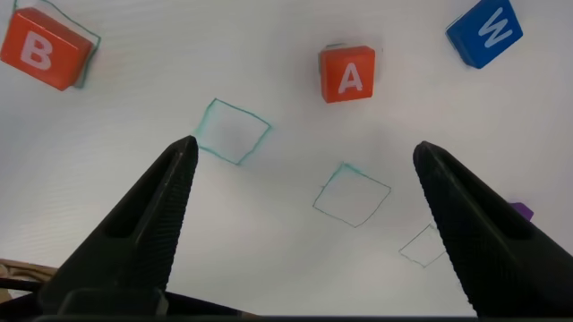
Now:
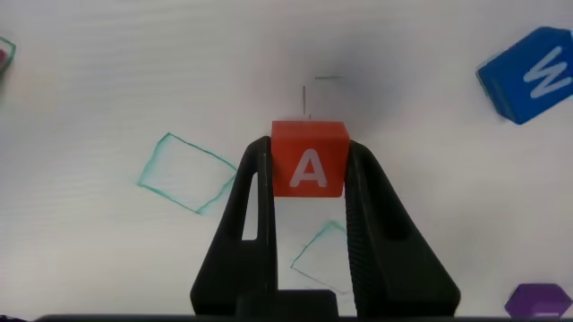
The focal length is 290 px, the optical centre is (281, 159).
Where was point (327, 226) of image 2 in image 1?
[341, 166]
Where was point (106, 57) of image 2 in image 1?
[170, 40]
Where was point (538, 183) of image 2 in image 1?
[499, 118]
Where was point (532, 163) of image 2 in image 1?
[493, 101]
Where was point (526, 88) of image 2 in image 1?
[481, 40]
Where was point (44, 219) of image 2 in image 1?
[113, 182]
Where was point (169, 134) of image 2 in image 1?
[216, 99]
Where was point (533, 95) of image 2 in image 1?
[486, 45]
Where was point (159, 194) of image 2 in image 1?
[207, 151]
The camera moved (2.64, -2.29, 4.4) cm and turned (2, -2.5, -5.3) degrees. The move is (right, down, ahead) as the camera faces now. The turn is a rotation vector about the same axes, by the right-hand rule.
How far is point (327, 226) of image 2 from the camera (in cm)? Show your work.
Same point in image 1: (341, 166)
Lens distortion: small
With the camera's turn undone = (341, 166) rotated by (-2, 2.5, 5.3) degrees = (353, 182)
Parallax in y = 182 - 226 = -44 px
Pixels from centre = 182 - 159 = 23 px
Depth = (focal length * move down - pixels from centre * move ahead) / parallax = (290 * (-2.29) - 23 * 4.4) / (-44) = (-664.1 - 101.2) / (-44) = -765.3 / (-44) = 17.4 cm
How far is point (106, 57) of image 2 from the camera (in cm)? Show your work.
Same point in image 1: (170, 40)
Lens distortion: small
With the camera's turn undone = (170, 40) rotated by (-2, 2.5, 5.3) degrees = (196, 44)
Parallax in x = 196 - 106 = 90 px
Pixels from centre = 196 - 281 = -85 px
Depth = (focal length * move right - pixels from centre * move ahead) / parallax = (290 * 2.64 - (-85) * 4.4) / 90 = (765.6 - (-374)) / 90 = 1139.6 / 90 = 12.7 cm
